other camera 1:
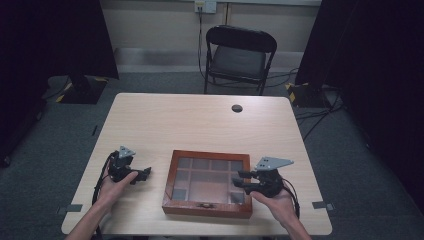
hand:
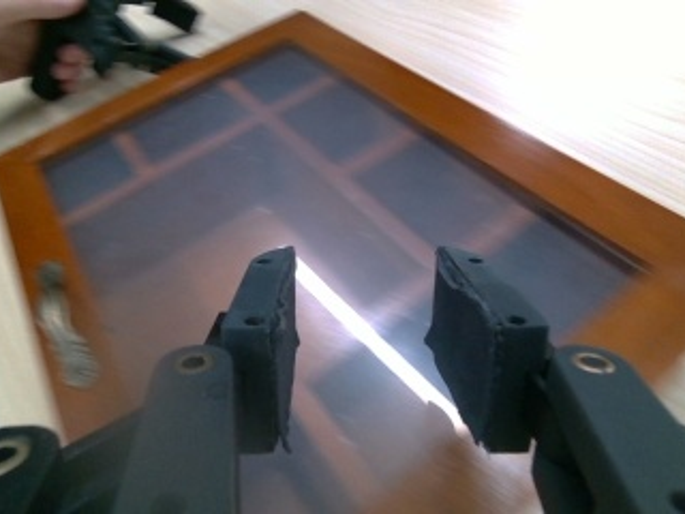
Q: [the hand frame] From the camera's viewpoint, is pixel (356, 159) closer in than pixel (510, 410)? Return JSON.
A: {"result": false}
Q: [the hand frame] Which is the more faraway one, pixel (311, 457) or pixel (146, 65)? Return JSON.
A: {"result": "pixel (146, 65)"}
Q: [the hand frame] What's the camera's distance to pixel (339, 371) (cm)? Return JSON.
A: {"result_cm": 19.5}
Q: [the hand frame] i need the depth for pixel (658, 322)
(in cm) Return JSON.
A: {"result_cm": 17.2}
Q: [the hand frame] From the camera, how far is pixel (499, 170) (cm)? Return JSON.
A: {"result_cm": 24.1}
